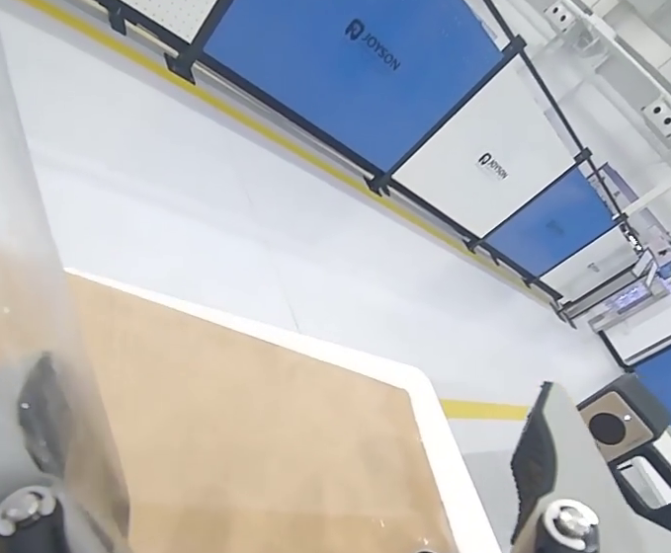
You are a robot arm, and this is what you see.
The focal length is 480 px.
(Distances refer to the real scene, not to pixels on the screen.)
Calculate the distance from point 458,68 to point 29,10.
I get 2.13 m.
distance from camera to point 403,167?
Looks like 3.38 m.
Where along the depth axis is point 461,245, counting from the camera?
Its depth is about 4.14 m.
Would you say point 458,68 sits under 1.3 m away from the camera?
No.
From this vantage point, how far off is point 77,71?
1.74 m or so.
